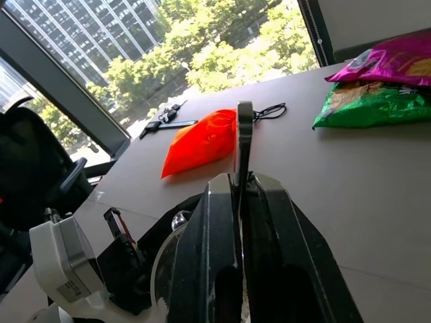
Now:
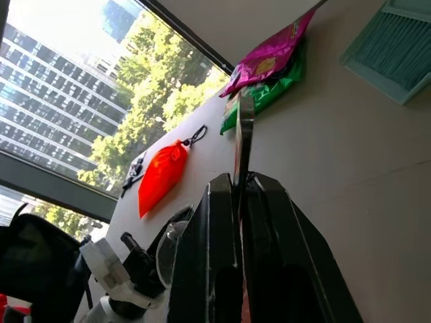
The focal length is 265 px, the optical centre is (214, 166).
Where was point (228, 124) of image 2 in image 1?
[330, 121]
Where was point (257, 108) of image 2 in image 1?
[389, 120]
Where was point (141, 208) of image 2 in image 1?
[167, 167]
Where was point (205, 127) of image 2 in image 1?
[284, 107]
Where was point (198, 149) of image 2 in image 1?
[266, 130]
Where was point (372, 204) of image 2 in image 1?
out of view
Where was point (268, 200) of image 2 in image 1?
on the gripper
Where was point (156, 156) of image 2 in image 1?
[213, 116]
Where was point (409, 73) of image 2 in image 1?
out of view
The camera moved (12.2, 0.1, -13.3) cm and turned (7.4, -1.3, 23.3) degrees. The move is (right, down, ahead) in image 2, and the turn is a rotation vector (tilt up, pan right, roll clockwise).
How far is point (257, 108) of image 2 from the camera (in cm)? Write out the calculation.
Match in image 1: (389, 120)
Lens distortion: small
With the camera's turn undone = (389, 120) rotated by (-7.4, 1.3, -23.3) degrees = (367, 88)
Shift in x = 367 − 257 = 110 px
Pixels from centre = 367 − 214 = 153 px
Depth = (focal length × move right − pixels from centre × move ahead) / shift = (265 × 12.2 − 153 × (-13.3)) / 110 = (3233 − (-2034.9)) / 110 = 5267.9 / 110 = 47.9 cm
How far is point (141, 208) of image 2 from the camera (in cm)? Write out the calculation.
Match in image 1: (167, 167)
Lens distortion: small
With the camera's turn undone = (167, 167) rotated by (-7.4, 1.3, -23.3) degrees = (184, 218)
Shift in x = 184 − 141 = 43 px
Pixels from centre = 184 − 214 = -30 px
Depth = (focal length × move right − pixels from centre × move ahead) / shift = (265 × 12.2 − (-30) × (-13.3)) / 43 = (3233 − 399) / 43 = 2834 / 43 = 65.9 cm
